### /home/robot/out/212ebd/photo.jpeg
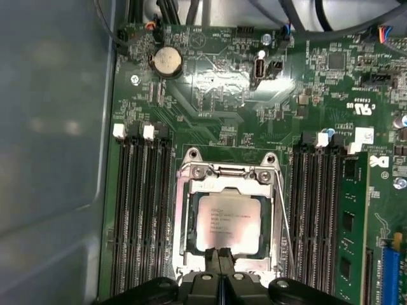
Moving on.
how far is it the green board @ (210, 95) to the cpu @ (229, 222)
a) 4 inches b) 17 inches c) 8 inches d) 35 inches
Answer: a
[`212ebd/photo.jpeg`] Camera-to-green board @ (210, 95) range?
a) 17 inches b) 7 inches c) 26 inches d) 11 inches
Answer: b
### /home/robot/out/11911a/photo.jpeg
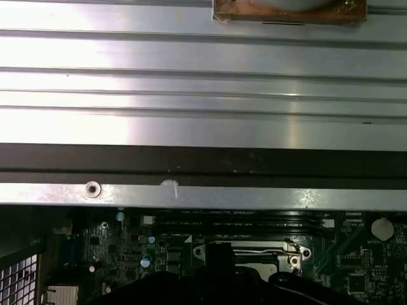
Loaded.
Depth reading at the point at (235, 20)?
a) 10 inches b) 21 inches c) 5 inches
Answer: a
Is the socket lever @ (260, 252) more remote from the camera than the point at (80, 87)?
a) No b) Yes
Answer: a
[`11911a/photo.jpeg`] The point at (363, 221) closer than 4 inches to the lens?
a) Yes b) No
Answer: b
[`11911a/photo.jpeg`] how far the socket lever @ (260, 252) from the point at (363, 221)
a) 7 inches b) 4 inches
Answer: b
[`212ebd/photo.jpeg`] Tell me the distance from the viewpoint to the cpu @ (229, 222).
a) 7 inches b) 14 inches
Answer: a
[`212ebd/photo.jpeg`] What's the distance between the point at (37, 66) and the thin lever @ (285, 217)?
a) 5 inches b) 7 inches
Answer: b
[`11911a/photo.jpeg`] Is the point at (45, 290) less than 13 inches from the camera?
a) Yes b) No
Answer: a
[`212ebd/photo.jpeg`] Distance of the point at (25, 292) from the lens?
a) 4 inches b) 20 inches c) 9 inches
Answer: a
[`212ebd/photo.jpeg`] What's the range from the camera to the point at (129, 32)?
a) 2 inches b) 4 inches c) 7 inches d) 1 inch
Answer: c
